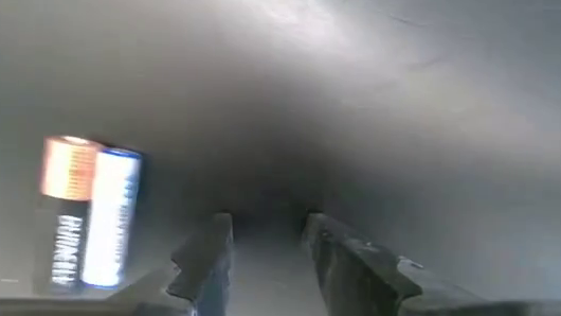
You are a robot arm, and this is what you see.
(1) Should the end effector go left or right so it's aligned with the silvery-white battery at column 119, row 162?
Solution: Left
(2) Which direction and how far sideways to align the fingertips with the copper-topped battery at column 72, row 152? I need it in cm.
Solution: Left: 5.3cm
